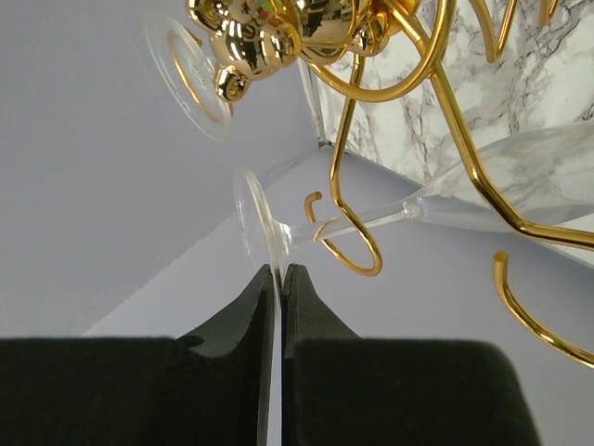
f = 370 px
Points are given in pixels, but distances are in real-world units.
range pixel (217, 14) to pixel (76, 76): 0.426 m
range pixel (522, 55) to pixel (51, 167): 0.532 m
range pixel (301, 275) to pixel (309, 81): 0.559 m
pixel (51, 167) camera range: 0.437 m
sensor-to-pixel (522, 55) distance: 0.346 m
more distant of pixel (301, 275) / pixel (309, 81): Pixel (309, 81)
